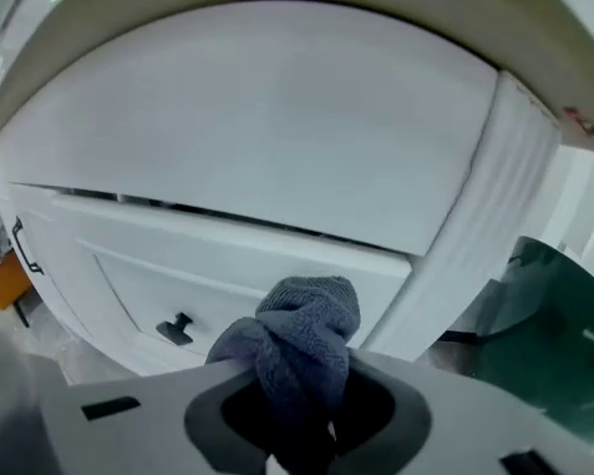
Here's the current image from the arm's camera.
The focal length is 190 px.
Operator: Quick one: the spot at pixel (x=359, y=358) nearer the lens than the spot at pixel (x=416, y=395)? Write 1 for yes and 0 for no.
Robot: 0
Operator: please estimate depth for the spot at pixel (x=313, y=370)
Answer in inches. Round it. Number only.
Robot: 3
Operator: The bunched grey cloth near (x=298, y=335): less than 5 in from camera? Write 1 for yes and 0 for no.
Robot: 1
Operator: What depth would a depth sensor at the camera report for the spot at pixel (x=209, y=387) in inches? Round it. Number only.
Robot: 2
